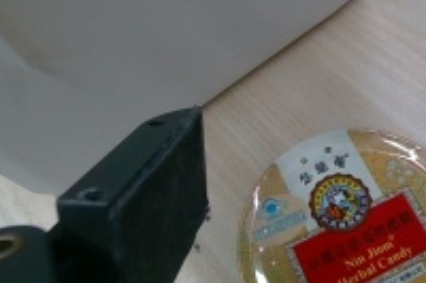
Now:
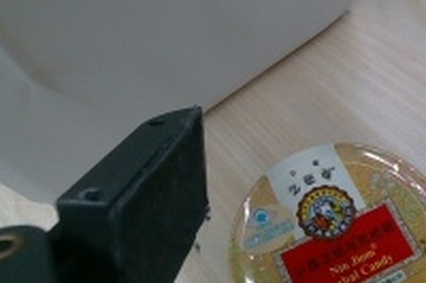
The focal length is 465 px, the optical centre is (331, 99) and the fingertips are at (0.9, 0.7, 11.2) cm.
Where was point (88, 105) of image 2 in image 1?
[87, 92]
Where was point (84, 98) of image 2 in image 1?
[82, 85]
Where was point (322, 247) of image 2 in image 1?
[336, 239]
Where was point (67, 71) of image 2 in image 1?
[63, 55]
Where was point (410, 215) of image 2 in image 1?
out of view
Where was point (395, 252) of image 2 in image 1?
[414, 243]
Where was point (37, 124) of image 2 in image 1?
[33, 112]
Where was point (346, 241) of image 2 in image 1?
[362, 233]
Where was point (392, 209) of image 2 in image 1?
[410, 198]
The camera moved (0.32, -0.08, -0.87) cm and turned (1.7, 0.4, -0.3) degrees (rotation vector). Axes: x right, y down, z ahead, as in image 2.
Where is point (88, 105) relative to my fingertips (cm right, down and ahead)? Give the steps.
In image 1: (87, 92)
Lens distortion: small
With the camera's turn undone = (87, 92) rotated by (-1.7, -0.4, 0.3) degrees = (83, 105)
Parallax in x = 83 - 88 = -5 px, too small to triangulate
Depth ≈ 14.1 cm
Right of the camera = (x - centre x) * depth / focal length = (88 - 331) * 14.1 / 465 = -7.4 cm
Down from the camera = (y - centre y) * depth / focal length = (105 - 99) * 14.1 / 465 = 0.2 cm
Offset = (right, down, depth) - fingertips = (-7.4, 0.2, 14.1) - (0.9, 0.7, 11.2) = (-8.3, -0.5, 2.9) cm
Would closing now pinch that exact spot? no
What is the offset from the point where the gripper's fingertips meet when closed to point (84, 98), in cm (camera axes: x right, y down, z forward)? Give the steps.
In image 1: (82, 85)
Lens distortion: small
With the camera's turn undone = (82, 85) rotated by (-1.7, -0.4, 0.3) degrees = (78, 97)
Parallax in x = 78 - 84 = -6 px, too small to triangulate
Depth ≈ 13.8 cm
Right of the camera = (x - centre x) * depth / focal length = (84 - 331) * 13.8 / 465 = -7.3 cm
Down from the camera = (y - centre y) * depth / focal length = (98 - 99) * 13.8 / 465 = 0.0 cm
Offset = (right, down, depth) - fingertips = (-7.3, 0.0, 13.8) - (0.9, 0.7, 11.2) = (-8.2, -0.7, 2.6) cm
Would closing now pinch that exact spot? no
